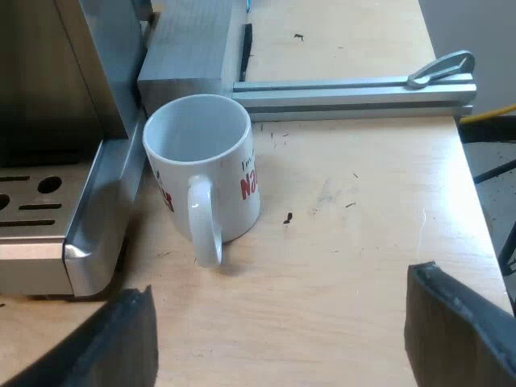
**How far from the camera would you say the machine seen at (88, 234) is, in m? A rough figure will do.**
About 0.36 meters.

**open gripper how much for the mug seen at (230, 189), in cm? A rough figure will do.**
About 8 centimeters, judging by the image.

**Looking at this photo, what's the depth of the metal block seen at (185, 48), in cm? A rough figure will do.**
The camera is 47 centimeters from the metal block seen at (185, 48).

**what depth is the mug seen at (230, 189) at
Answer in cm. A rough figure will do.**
It's 37 centimeters away.

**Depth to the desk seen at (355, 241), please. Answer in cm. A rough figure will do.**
Approximately 41 centimeters.

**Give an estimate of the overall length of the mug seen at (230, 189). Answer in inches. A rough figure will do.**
About 5 inches.

